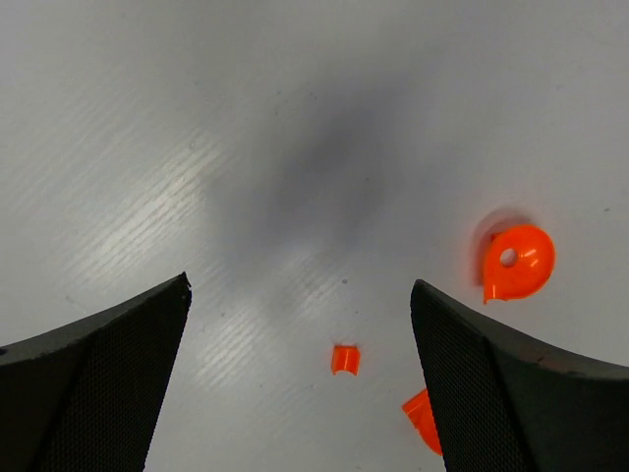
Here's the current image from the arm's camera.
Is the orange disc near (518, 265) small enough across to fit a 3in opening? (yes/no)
Yes.
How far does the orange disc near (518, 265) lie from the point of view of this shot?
24.6cm.
